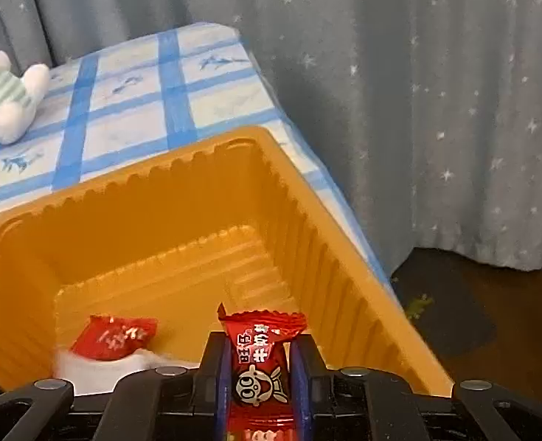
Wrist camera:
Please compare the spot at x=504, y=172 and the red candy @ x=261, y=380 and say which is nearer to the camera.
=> the red candy @ x=261, y=380
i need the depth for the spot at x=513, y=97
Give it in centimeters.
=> 99.9 cm
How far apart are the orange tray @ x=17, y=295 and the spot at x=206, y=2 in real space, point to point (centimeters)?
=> 62.2 cm
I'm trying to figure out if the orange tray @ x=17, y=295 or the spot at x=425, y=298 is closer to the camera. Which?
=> the orange tray @ x=17, y=295
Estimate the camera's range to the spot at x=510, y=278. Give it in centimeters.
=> 126.2 cm
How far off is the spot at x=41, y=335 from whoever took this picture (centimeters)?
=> 32.9 cm
